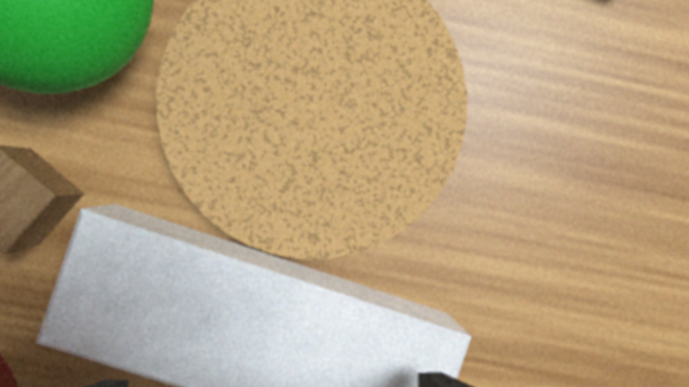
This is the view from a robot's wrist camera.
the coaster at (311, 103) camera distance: 17.6 centimeters.
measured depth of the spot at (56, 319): 14.8 centimeters.
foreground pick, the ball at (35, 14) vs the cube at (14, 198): The ball.
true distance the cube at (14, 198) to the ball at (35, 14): 5.5 centimeters.
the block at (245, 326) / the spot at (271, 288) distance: 1.2 centimeters.
